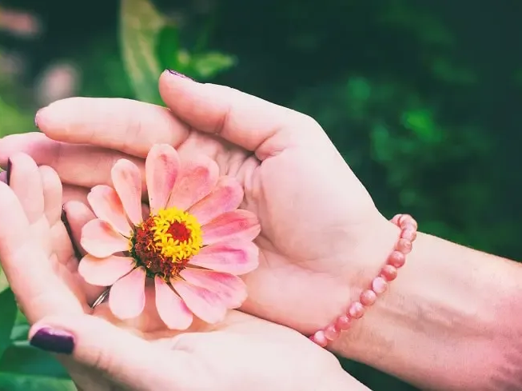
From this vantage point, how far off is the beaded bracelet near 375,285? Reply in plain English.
It's about 12.2 inches away.
